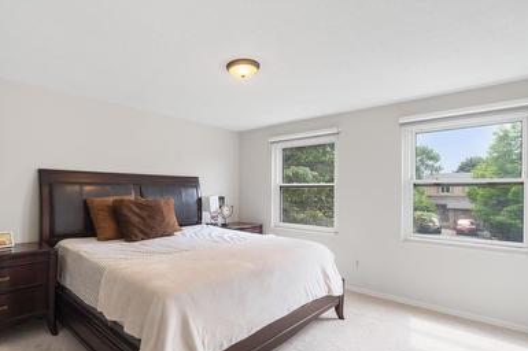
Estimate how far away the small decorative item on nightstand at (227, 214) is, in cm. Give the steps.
Edges: (225, 204), (225, 225)
Physical size ≈ 33.9 cm
Size in the image = 225 - 204 = 21 px
Focal length ≈ 300 px
Depth = focal length * physical size / size in the image = 300 * 33.9 / 21 = 484.3 cm
